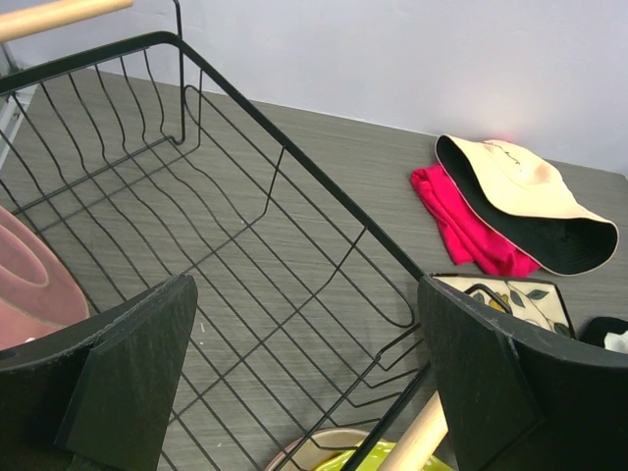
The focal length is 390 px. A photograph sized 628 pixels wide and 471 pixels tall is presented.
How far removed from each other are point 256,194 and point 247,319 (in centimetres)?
17.5

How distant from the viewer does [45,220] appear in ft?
1.393

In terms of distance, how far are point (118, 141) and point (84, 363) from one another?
497 mm

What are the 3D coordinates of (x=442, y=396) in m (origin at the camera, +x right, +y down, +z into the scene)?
(0.041, 0.051, 0.123)

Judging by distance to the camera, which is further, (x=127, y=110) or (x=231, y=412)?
(x=127, y=110)

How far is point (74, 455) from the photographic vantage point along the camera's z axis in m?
0.075

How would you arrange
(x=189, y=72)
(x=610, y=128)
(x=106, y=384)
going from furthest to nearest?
(x=610, y=128) > (x=189, y=72) > (x=106, y=384)

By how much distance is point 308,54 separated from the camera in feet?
1.787

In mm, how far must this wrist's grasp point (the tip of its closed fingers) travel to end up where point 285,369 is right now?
298

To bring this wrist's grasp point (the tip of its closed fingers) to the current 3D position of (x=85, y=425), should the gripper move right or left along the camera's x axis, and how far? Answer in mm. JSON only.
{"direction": "left", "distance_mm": 43}

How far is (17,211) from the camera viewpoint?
0.417 metres

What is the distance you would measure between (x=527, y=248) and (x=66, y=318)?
0.604m

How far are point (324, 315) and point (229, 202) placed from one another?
0.191 metres

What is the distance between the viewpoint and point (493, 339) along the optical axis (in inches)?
3.49

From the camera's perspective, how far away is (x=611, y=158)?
2.552ft

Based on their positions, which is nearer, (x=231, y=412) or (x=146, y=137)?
(x=231, y=412)

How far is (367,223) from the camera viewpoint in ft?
1.143

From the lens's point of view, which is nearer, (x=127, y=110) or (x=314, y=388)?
(x=314, y=388)

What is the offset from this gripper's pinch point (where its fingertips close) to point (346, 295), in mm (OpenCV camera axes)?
(44, 56, 343)

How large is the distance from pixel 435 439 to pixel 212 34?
52.7 centimetres

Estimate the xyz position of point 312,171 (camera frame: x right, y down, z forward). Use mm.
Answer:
(-3, -64, 375)

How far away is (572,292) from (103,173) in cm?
71.0

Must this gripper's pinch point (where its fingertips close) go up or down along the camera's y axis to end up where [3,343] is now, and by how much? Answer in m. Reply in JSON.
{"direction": "down", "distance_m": 0.050}

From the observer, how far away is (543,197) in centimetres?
62.0

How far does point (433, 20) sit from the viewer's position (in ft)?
1.664

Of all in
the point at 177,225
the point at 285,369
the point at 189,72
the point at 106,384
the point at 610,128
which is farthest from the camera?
the point at 610,128

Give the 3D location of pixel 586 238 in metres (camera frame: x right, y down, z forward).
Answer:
(0.440, 0.002, 0.619)
